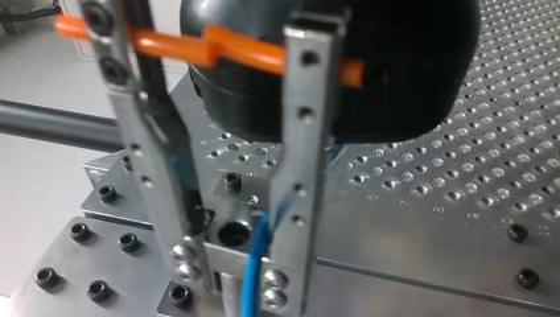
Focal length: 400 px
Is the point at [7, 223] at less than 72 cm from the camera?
No
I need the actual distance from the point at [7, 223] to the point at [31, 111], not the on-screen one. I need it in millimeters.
Just about 930 mm.
